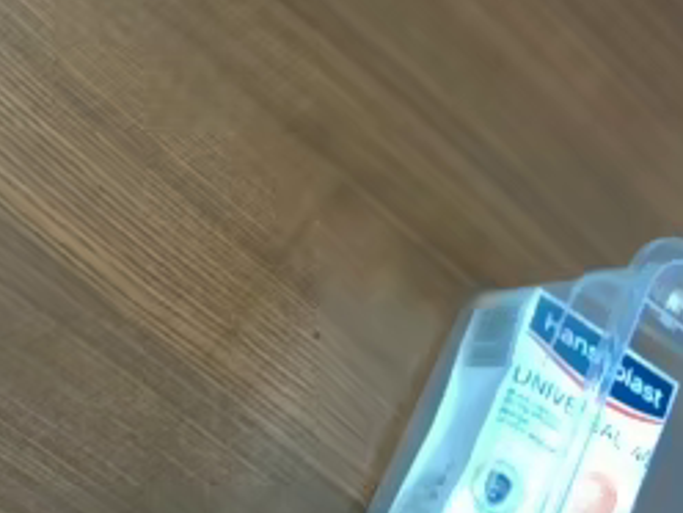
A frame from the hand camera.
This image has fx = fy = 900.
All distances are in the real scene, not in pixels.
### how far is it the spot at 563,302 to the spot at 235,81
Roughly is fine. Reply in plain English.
Taking depth into account, the spot at 563,302 and the spot at 235,81 are 16 cm apart.

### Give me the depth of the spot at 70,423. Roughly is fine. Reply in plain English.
From the viewpoint of this photo, the spot at 70,423 is 31 cm away.

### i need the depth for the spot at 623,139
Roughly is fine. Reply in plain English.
The scene depth at the spot at 623,139 is 47 cm.

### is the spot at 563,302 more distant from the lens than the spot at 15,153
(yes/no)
yes

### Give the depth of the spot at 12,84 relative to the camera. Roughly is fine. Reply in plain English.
The distance from the camera to the spot at 12,84 is 31 cm.

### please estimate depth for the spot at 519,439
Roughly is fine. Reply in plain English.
Along the camera's viewing axis, the spot at 519,439 is 36 cm out.

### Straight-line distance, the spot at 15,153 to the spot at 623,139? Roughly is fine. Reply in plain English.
The straight-line distance between the spot at 15,153 and the spot at 623,139 is 30 cm.

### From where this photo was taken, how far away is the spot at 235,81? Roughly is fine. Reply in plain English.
In camera coordinates, the spot at 235,81 has a depth of 36 cm.

